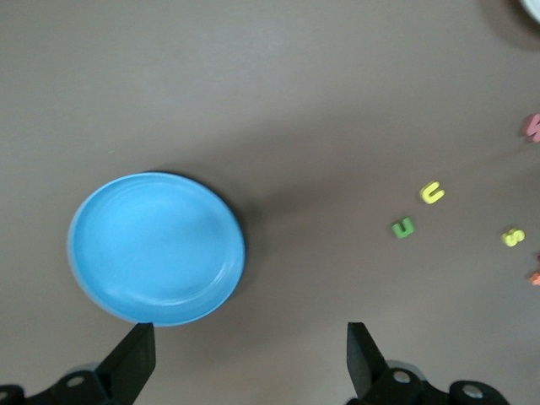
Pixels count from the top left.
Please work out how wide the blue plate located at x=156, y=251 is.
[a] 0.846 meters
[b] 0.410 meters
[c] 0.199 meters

[c]

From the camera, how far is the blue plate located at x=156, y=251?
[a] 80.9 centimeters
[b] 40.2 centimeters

[b]

